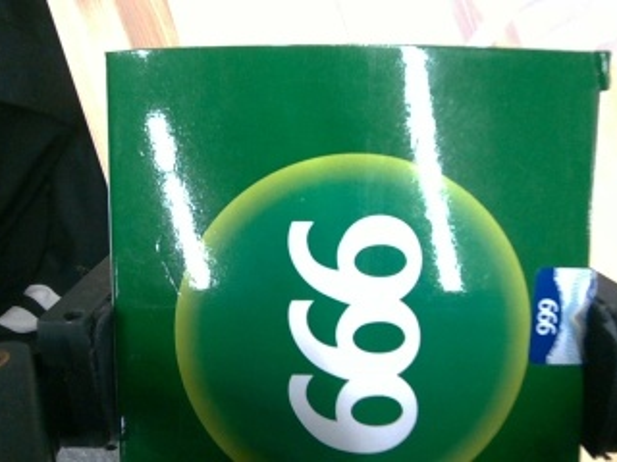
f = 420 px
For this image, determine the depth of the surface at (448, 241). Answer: 0.066 meters
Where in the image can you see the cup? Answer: I can't spot any cup.
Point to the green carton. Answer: (348, 260)
